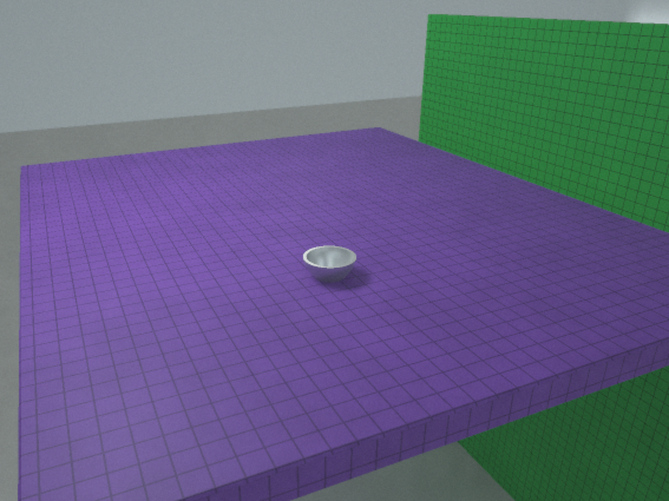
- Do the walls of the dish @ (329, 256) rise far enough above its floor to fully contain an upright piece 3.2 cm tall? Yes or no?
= no
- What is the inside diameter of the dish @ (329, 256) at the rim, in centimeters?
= 4.6
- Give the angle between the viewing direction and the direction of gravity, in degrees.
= 66
